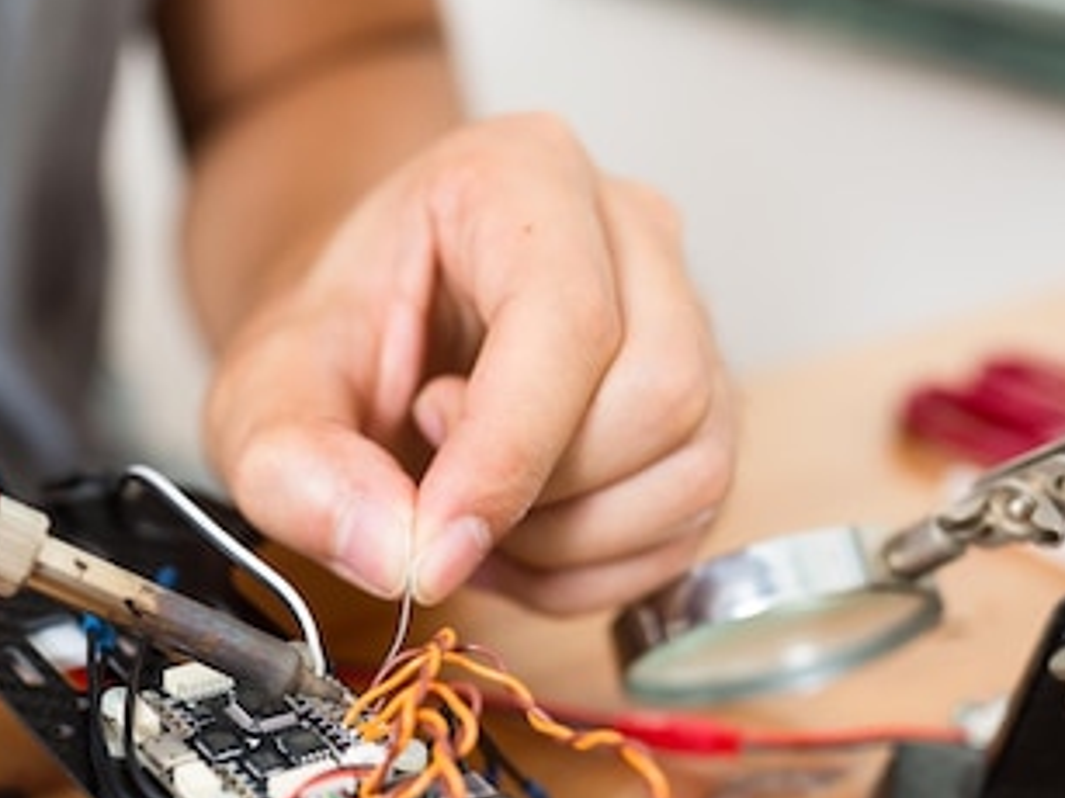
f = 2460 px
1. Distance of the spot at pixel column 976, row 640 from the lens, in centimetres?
~55.9 cm
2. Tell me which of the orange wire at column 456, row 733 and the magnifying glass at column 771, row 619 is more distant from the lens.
the magnifying glass
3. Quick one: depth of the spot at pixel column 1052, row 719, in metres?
~0.448 m
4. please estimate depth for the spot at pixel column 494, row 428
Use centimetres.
~44.0 cm
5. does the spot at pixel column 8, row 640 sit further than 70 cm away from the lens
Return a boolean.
false
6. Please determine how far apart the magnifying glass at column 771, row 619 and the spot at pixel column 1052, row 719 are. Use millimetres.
~67 mm
